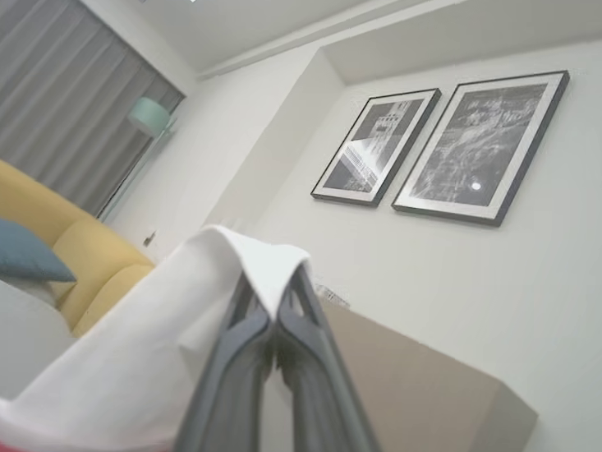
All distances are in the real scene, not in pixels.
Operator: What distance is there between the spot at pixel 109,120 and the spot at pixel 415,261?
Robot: 3.11 m
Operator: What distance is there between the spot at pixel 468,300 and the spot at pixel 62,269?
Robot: 1.54 m
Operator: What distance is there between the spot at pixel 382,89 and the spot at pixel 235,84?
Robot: 1.29 m
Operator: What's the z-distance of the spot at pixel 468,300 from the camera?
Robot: 1.20 m
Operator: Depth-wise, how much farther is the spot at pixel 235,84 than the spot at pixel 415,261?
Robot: 1.58 m
